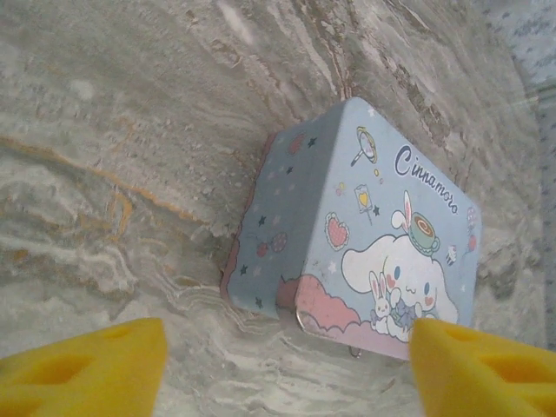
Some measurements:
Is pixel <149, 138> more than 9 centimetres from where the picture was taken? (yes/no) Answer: yes
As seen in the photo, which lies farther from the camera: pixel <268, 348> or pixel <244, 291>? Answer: pixel <268, 348>
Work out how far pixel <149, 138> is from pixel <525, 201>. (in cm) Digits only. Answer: 62.9
